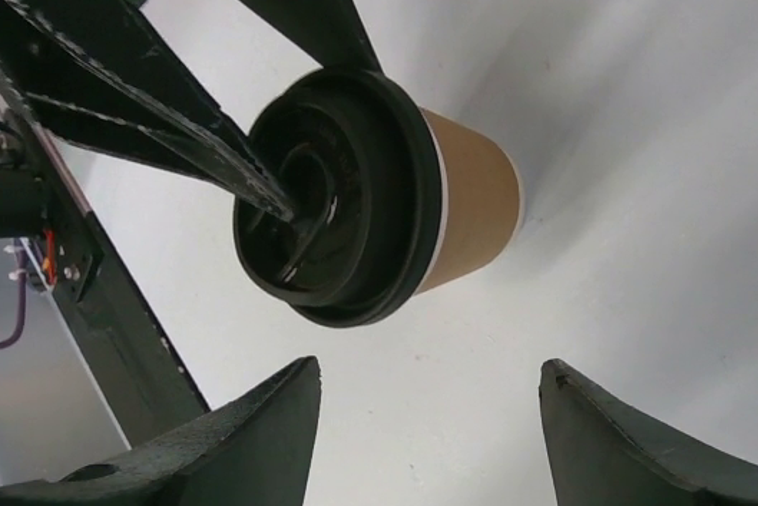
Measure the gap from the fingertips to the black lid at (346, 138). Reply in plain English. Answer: My estimate: 7.6 centimeters.
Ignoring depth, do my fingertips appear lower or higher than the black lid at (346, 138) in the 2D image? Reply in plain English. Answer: The fingertips are lower in the 2D image.
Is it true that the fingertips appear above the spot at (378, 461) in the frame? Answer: Yes.
